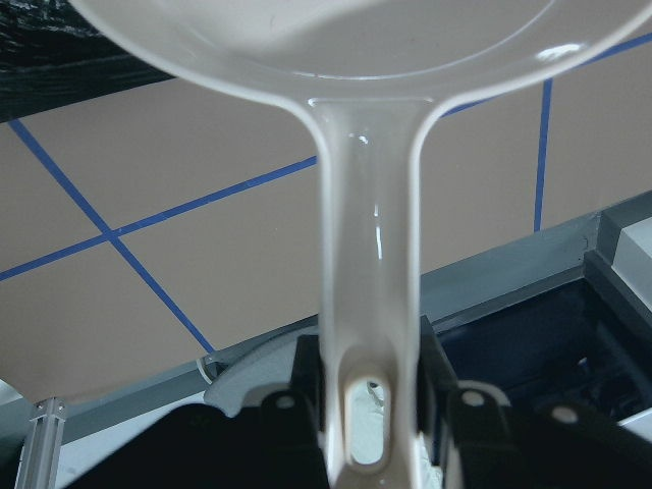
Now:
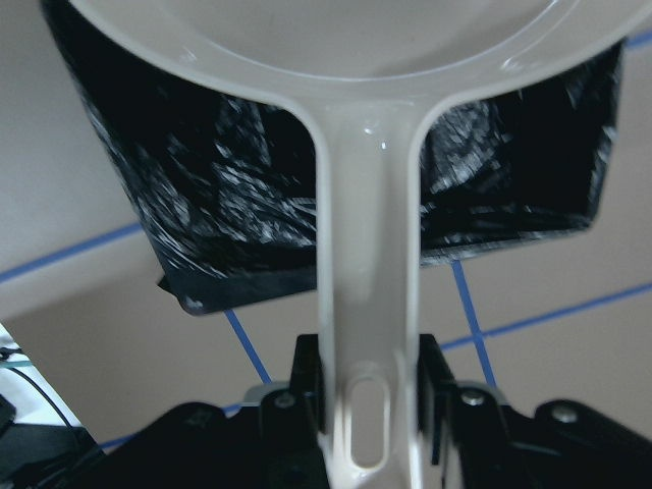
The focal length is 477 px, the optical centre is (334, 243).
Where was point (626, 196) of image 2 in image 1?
out of view
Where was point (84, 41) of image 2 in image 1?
out of view
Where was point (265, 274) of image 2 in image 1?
[49, 71]
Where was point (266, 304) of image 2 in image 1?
[77, 127]
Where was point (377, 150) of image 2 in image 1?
moved
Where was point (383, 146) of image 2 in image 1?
moved
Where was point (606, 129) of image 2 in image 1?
out of view
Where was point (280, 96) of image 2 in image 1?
moved
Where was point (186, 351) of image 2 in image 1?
out of view
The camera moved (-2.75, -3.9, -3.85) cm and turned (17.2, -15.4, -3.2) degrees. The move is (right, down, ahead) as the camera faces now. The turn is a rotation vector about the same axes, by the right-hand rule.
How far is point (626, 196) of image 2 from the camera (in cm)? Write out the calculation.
Match in image 1: out of view, so can't triangulate
Estimated depth ≈ 44.3 cm
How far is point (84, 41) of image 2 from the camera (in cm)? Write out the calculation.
Match in image 1: out of view, so can't triangulate
Estimated depth ≈ 30.6 cm
